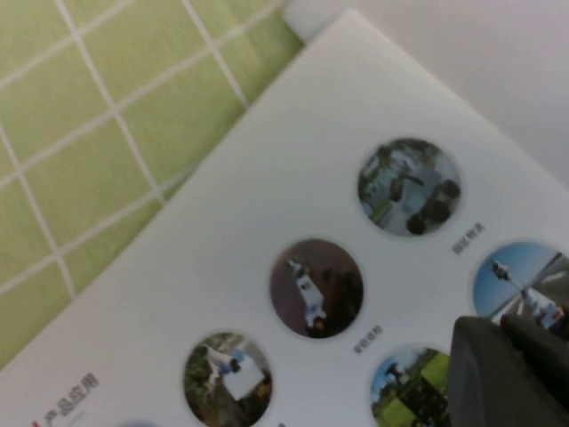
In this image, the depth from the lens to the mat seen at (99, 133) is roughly 23.9 centimeters.
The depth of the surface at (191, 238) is 21.9 centimeters.
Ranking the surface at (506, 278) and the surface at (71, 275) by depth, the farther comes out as the surface at (71, 275).
